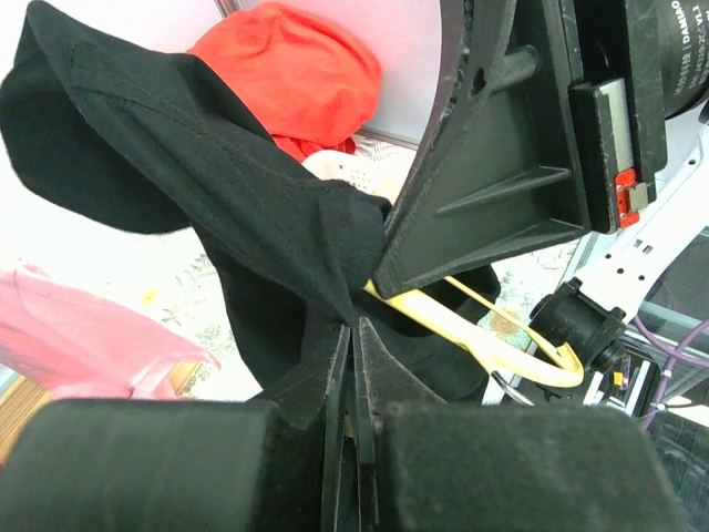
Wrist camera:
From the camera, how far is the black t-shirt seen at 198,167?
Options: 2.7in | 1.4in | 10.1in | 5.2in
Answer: 5.2in
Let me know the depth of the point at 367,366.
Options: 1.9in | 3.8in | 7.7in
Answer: 3.8in
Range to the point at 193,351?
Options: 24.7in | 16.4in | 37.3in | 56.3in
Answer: 16.4in
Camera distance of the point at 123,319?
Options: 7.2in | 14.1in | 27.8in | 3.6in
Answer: 14.1in
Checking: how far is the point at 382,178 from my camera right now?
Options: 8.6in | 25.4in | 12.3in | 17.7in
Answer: 25.4in
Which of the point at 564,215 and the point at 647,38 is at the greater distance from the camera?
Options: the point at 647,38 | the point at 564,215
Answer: the point at 564,215
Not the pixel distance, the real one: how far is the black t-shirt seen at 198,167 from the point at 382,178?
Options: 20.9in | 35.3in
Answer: 20.9in
